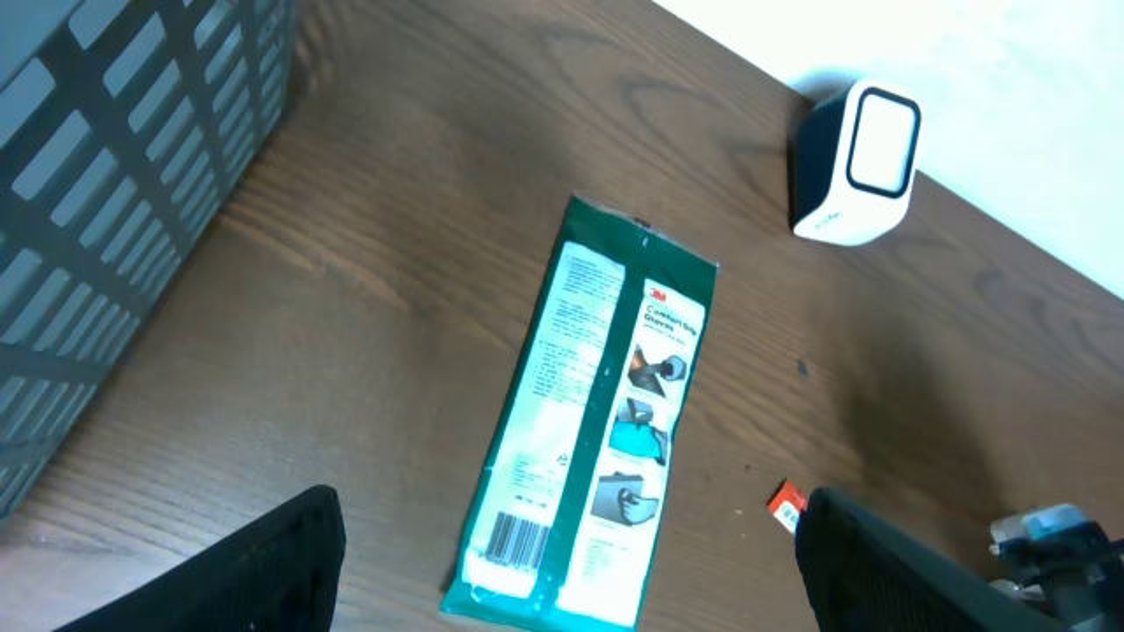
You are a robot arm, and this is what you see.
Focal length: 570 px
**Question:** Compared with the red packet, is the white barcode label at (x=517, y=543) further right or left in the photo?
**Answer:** Left

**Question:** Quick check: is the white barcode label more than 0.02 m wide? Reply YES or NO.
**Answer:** YES

